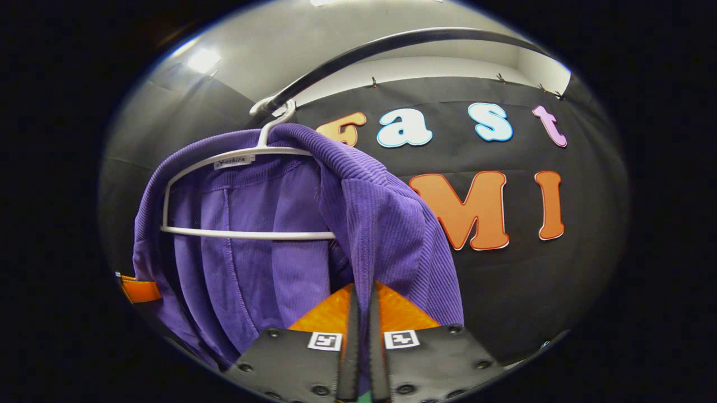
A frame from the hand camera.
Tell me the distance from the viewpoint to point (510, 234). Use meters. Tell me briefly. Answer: Point (510, 234) appears at a camera distance of 0.476 meters.
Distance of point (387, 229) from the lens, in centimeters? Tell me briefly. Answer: Along the camera's viewing axis, point (387, 229) is 13.9 centimeters out.
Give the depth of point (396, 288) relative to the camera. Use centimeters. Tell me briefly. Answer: Point (396, 288) lies at roughly 13.6 centimeters from the camera.
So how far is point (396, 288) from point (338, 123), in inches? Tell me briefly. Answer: In the real scene, point (396, 288) and point (338, 123) are separated by 38.6 inches, point to point.
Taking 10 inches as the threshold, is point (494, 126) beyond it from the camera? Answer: yep
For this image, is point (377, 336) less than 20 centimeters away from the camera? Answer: yep
